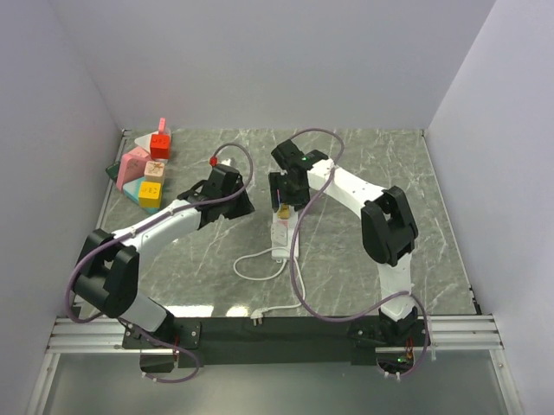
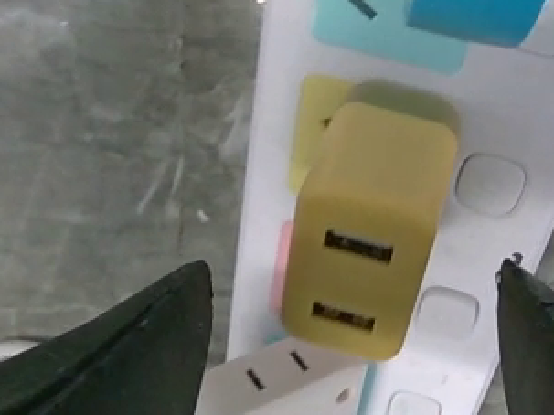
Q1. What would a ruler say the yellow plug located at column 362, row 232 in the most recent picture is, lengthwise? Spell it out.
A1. Five centimetres.

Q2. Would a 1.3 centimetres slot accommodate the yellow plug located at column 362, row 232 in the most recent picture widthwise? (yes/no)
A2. No.

